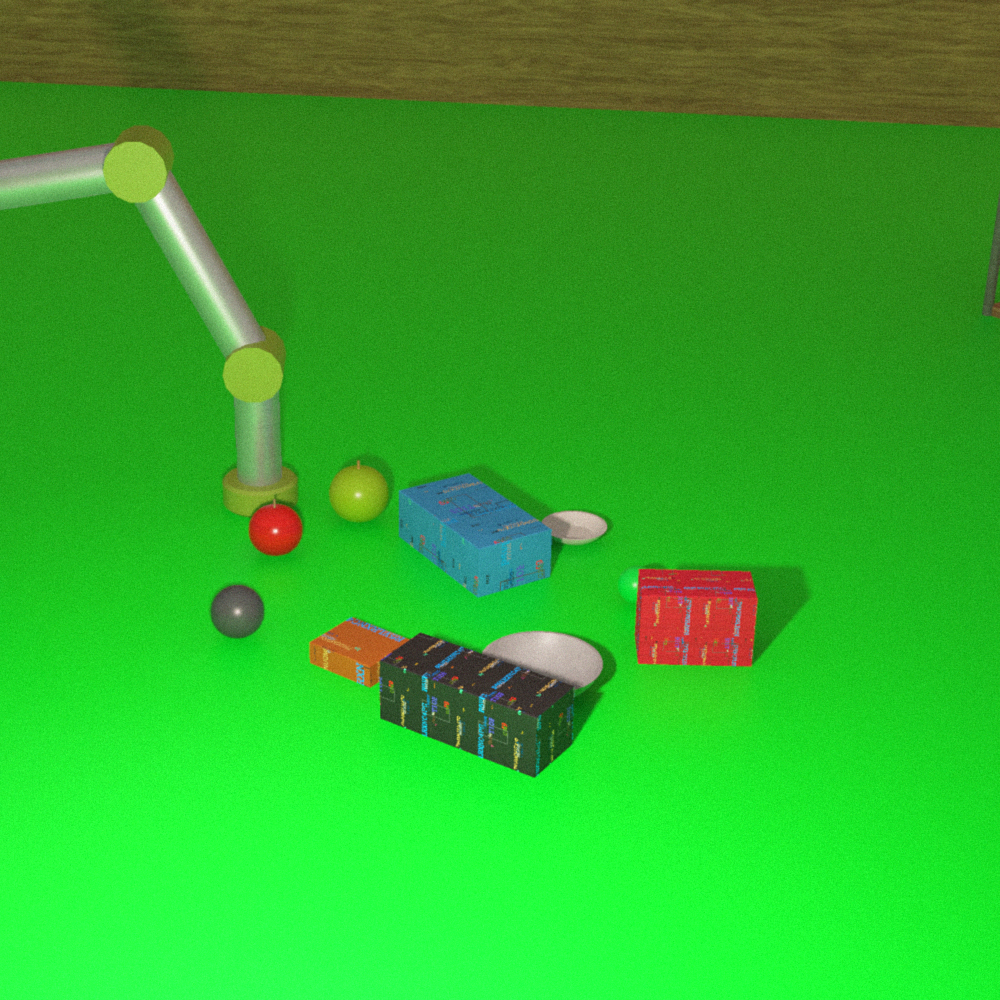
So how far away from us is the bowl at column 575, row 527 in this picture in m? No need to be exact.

approximately 2.1 m

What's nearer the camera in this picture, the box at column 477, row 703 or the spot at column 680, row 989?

the spot at column 680, row 989

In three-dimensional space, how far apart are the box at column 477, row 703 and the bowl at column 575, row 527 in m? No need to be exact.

approximately 0.5 m

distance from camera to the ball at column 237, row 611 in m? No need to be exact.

approximately 1.8 m

